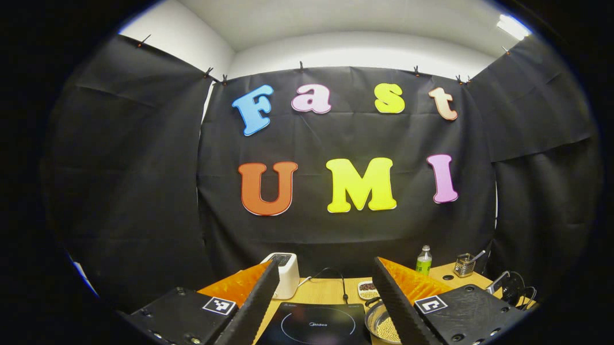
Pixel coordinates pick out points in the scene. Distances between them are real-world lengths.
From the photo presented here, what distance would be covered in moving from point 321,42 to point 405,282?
6.962ft

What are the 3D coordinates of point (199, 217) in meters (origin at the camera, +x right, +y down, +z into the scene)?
(-0.604, 0.267, 0.873)

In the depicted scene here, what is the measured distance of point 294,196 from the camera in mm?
873

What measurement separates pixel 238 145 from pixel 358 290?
3.194 feet

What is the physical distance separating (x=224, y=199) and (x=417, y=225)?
998 millimetres

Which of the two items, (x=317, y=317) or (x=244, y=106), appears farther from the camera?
(x=244, y=106)

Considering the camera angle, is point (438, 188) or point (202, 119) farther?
point (202, 119)

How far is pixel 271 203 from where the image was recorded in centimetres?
88.2

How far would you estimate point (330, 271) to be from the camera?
75.7 centimetres

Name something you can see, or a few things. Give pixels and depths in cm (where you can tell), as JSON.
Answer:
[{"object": "pot", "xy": [382, 322]}, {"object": "cooktop", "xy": [313, 331]}, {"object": "small dish", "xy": [368, 288], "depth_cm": 52.5}]

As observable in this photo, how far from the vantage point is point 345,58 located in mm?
1273

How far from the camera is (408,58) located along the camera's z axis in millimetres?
1057

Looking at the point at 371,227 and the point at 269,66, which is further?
the point at 269,66

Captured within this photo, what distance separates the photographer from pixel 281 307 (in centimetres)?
42.2

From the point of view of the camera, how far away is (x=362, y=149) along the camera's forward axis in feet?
2.904

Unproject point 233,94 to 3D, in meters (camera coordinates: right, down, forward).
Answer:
(-0.497, -0.589, 1.052)

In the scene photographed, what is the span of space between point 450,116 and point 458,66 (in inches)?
29.80

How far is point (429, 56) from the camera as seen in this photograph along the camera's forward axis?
983 mm
